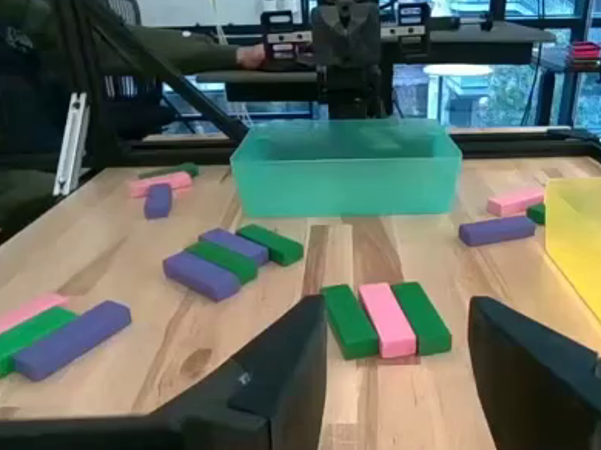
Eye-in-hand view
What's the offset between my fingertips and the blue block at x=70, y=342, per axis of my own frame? Left: 21.1 cm; down: 13.6 cm; forward: 19.5 cm
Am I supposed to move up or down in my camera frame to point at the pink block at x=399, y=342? Down
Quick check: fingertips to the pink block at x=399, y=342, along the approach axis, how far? 19.5 cm
